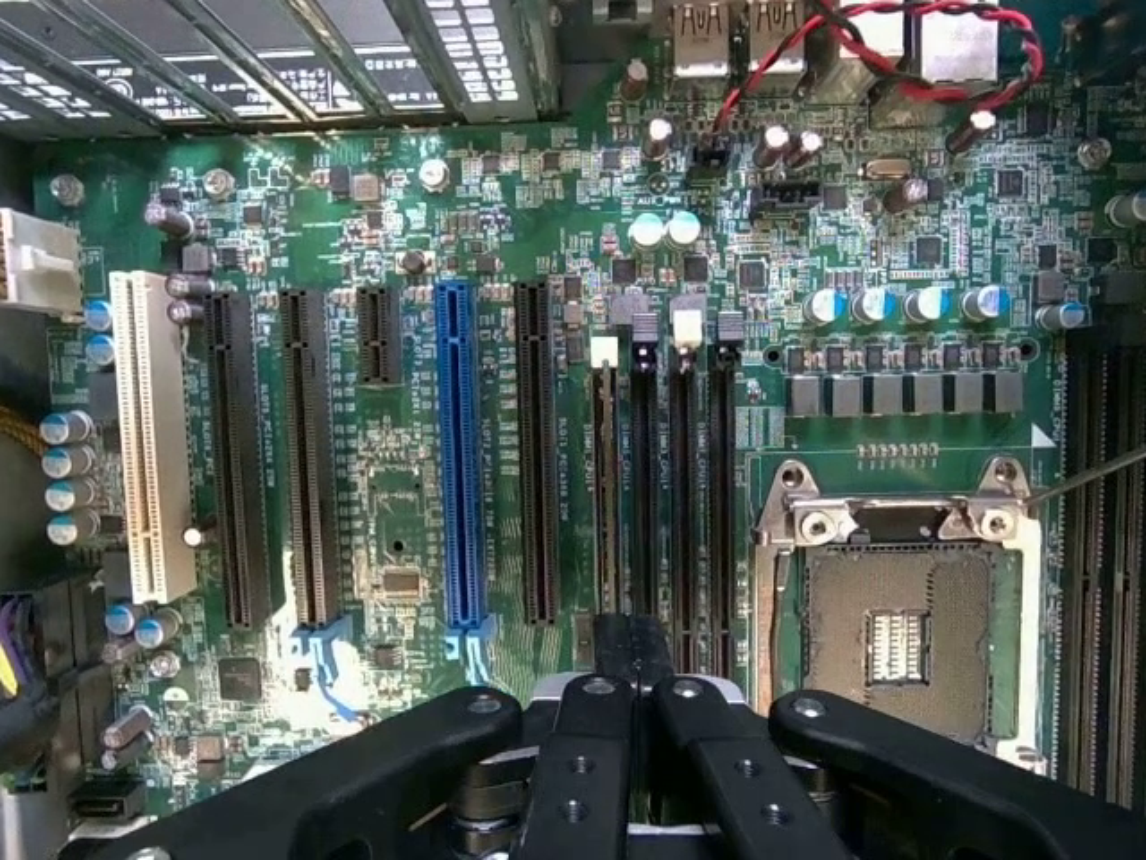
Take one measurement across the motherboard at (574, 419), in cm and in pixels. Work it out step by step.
True size: about 26.9 cm
Endpoints: (82, 443), (1064, 397)
Size in the image = sqrt((1064 - 82)^2 + (443 - 397)^2) = 983 px
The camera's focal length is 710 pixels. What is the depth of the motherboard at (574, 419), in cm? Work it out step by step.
Depth = focal length * true size / size in the image = 710 * 26.9 / 983 = 19.4 cm
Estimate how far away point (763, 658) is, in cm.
19.3
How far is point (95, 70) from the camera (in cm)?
19.2
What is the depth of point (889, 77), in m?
0.16
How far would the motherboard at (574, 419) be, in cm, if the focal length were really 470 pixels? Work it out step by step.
Depth = focal length * true size / size in the image = 470 * 26.9 / 983 = 12.9 cm
